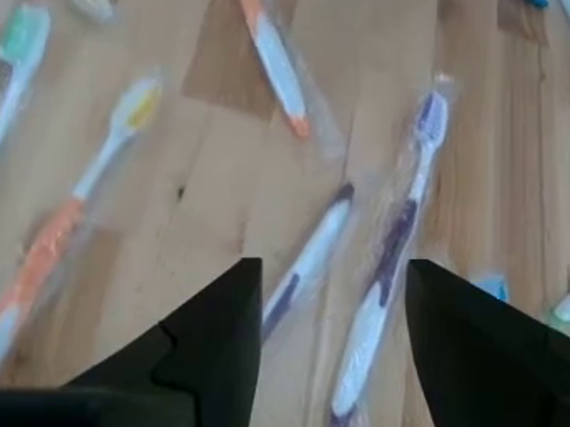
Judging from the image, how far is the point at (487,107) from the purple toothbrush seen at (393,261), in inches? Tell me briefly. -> distance from the point at (487,107) to the purple toothbrush seen at (393,261) is roughly 4.8 inches
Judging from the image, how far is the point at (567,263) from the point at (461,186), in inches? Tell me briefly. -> distance from the point at (567,263) to the point at (461,186) is roughly 2.9 inches
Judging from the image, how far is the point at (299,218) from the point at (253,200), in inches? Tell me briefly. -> distance from the point at (299,218) to the point at (253,200) is roughly 0.9 inches
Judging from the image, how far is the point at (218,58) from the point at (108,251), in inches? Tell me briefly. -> distance from the point at (218,58) to the point at (108,251) is roughly 4.4 inches
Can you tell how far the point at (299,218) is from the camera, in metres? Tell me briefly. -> The point at (299,218) sits 0.260 metres from the camera.
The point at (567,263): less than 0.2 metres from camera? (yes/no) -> no
